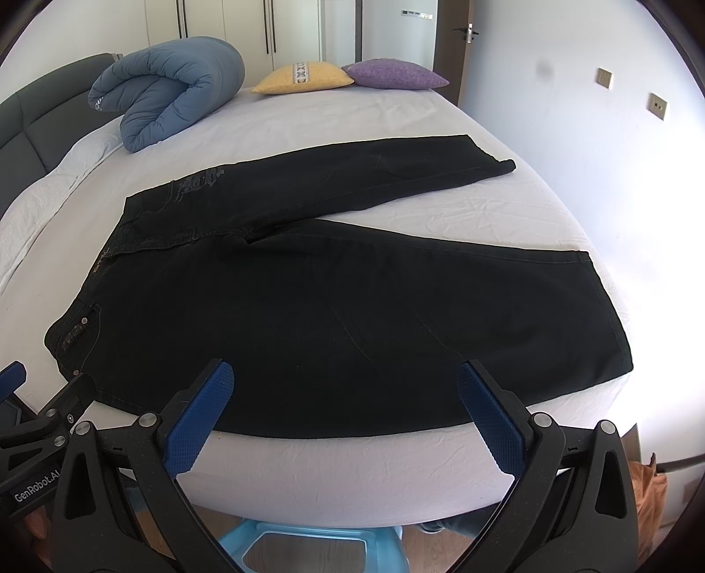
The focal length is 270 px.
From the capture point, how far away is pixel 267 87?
0.825 m

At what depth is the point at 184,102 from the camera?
650 millimetres

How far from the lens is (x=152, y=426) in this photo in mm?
58

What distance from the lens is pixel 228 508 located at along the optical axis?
0.493ft

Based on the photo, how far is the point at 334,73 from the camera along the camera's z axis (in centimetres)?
85.7

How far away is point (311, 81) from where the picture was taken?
2.779 ft

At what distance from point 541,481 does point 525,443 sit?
1.8 centimetres

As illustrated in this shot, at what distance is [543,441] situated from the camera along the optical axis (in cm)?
5.4

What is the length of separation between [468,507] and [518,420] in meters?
0.168

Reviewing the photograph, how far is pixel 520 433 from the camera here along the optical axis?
0.062 metres

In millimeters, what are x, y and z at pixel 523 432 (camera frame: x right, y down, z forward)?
(52, 43, 61)

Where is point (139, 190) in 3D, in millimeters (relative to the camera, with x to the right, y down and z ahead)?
(-454, -212, 425)

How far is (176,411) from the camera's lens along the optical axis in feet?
0.223

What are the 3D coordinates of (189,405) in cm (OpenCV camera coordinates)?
(-5.3, 3.8, 7.2)
